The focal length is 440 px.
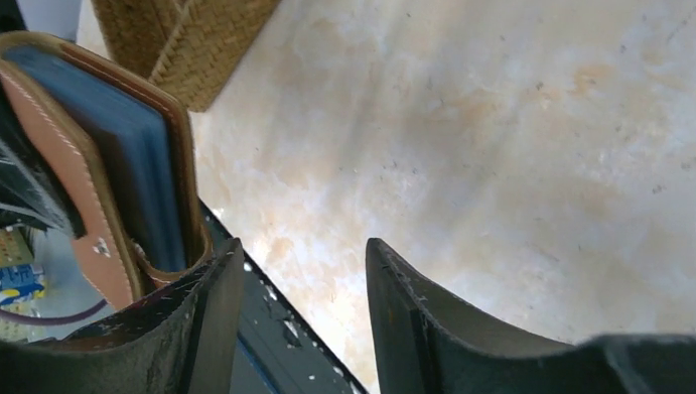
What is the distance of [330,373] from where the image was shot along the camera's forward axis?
289 mm

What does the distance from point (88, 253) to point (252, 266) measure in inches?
7.30

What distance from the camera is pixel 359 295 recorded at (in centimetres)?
27.0

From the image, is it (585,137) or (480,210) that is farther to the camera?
(480,210)

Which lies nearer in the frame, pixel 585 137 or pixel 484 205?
pixel 585 137

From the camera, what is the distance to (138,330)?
0.233ft

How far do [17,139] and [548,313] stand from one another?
22.4 cm

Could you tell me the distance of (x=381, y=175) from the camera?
25.3 cm

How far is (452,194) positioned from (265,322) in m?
0.184

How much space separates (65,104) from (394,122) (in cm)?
16.9

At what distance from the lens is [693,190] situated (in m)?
0.165

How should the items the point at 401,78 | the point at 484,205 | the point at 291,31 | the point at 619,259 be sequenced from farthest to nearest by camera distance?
1. the point at 291,31
2. the point at 401,78
3. the point at 484,205
4. the point at 619,259

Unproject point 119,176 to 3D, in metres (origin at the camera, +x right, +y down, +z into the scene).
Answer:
(-0.061, -0.005, 0.112)

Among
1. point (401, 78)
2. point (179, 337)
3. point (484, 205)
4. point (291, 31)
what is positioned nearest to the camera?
point (179, 337)

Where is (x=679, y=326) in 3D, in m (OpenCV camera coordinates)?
(0.123, 0.048, 0.171)

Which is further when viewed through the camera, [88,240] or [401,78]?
[401,78]

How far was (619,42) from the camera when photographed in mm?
175

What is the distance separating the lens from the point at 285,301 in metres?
0.317

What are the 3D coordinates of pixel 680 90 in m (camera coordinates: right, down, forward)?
(0.120, -0.039, 0.165)

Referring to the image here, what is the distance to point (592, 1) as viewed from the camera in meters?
0.179

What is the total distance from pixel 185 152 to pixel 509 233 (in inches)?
6.04

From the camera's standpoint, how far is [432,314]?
0.278 ft

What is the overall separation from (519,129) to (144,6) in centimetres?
36.2
